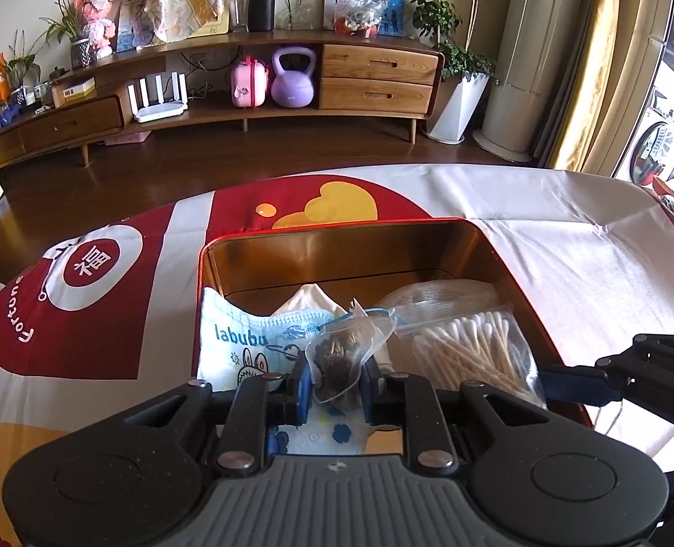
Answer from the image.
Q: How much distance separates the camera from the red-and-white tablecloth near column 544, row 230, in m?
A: 0.326 m
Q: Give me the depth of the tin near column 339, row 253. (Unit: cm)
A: 21.9 cm
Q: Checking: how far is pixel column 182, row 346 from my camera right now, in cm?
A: 20.2 cm
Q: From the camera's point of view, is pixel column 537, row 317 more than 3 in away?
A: Yes
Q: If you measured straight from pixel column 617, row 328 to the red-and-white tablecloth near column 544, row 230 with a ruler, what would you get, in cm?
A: 13.7 cm
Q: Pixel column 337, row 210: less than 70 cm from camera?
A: Yes
